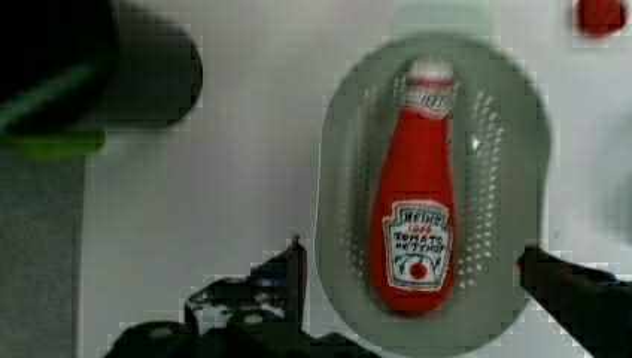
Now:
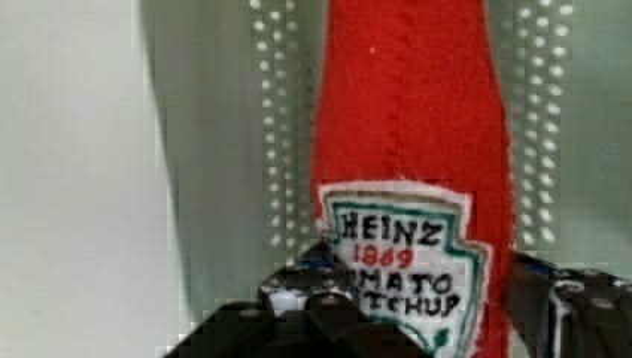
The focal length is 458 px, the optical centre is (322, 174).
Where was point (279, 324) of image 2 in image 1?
on the gripper
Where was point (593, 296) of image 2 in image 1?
on the gripper
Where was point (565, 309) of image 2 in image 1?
on the gripper
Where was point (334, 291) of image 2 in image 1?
on the gripper
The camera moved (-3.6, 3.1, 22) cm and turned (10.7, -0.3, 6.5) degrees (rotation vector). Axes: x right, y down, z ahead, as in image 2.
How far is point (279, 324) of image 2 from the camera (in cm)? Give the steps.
Match in image 1: it moves with the camera, so can't triangulate
Estimated depth ≈ 10.9 cm
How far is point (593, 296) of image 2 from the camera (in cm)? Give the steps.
Match in image 1: it moves with the camera, so can't triangulate
Estimated depth ≈ 11.6 cm
